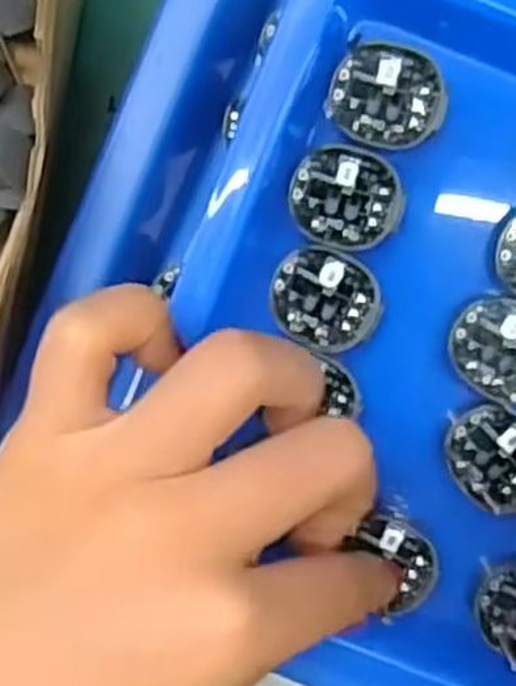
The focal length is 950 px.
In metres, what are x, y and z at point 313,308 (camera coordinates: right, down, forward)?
(0.014, -0.009, 0.248)

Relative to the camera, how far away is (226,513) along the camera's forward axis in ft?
0.62

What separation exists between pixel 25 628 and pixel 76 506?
0.03 metres

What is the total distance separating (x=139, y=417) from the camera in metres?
0.19

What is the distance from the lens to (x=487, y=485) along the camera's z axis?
253 mm

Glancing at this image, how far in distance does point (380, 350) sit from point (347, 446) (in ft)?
0.20

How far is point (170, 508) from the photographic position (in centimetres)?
18.7

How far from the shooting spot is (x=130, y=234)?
25.9 cm

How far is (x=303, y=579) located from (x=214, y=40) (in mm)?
139

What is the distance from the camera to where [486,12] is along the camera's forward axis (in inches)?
9.06

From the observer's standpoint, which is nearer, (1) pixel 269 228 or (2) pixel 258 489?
(2) pixel 258 489

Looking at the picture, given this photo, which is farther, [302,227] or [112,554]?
[302,227]

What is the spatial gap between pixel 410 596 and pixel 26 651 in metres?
0.11

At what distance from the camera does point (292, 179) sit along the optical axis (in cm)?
24.3

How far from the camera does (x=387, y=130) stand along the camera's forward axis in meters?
0.24

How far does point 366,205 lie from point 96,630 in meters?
0.12

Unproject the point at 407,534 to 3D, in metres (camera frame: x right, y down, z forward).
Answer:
(0.040, 0.051, 0.255)

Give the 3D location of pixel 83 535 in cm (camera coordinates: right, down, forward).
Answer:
(-3.4, 3.8, 18.6)

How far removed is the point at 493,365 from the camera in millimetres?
248

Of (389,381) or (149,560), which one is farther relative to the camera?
(389,381)

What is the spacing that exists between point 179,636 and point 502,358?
116 mm
